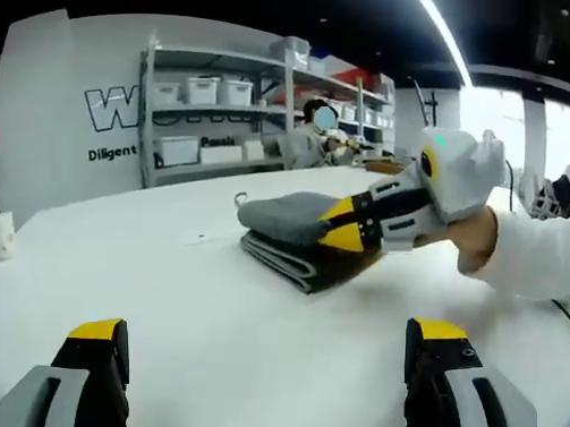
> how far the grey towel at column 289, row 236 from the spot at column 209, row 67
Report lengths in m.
2.75
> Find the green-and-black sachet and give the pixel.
Not visible
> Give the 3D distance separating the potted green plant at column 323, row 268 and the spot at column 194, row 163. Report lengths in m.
Not in view
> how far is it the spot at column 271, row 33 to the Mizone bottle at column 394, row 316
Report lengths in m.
No Mizone bottle in view
